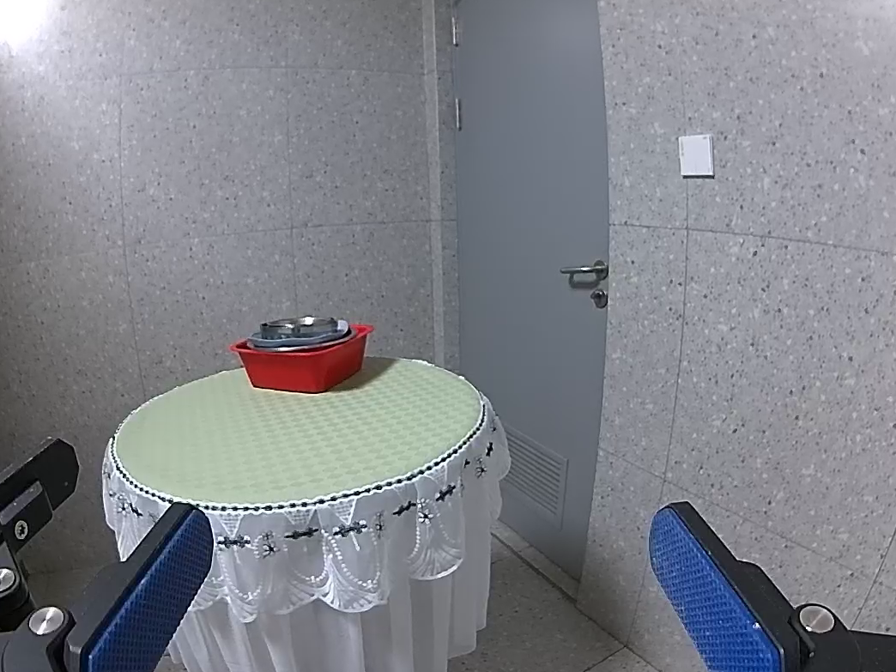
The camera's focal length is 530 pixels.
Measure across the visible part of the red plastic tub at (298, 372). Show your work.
True size ≈ 21.6 cm
Edges: (246, 370), (363, 355)
Size in the image = √((363 - 246)² + (370 - 355)²) = 118 px
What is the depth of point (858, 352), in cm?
70.4
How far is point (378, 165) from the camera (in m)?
1.895
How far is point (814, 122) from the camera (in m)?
0.694
